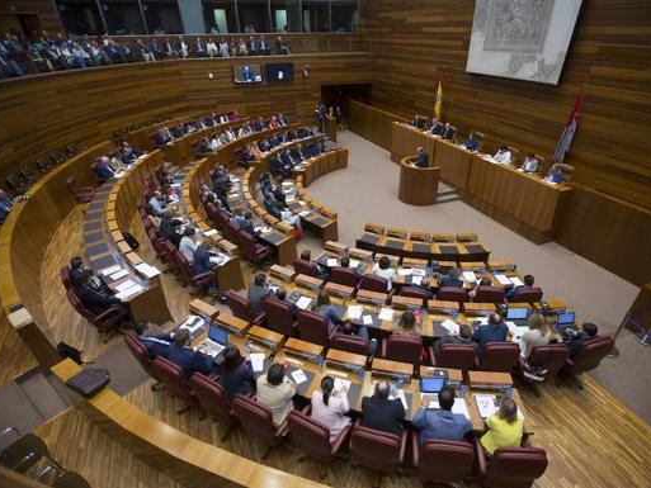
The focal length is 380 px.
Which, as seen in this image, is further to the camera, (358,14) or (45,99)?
(358,14)

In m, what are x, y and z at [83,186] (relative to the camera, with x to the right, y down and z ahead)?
(-5.66, -1.34, 9.10)

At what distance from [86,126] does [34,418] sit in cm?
908

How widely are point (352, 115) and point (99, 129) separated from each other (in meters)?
9.87

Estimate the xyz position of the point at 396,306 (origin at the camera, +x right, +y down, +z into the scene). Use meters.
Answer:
(0.95, 0.83, 4.99)

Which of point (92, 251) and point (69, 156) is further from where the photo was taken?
point (69, 156)

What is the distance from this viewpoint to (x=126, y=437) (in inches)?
118

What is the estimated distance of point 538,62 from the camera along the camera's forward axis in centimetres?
870

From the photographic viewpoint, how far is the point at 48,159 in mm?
8756

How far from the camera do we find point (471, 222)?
29.9ft

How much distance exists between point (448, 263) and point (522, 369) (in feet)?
7.76

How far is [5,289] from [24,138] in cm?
536

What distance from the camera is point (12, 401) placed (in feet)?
11.6

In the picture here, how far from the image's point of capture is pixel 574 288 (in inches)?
262

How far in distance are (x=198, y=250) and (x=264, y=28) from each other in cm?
1560

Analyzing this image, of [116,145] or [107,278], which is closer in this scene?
[107,278]

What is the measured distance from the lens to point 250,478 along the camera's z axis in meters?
2.58

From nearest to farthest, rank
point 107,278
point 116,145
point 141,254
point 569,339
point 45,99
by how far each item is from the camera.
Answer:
point 569,339, point 107,278, point 141,254, point 45,99, point 116,145

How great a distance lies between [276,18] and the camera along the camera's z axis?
17.7m

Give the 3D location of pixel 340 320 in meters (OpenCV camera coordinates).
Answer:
(0.20, 0.95, 4.69)

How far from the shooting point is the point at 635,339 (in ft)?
17.9

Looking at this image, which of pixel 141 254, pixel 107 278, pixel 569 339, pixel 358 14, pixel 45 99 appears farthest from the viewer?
pixel 358 14

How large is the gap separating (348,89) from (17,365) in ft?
57.1
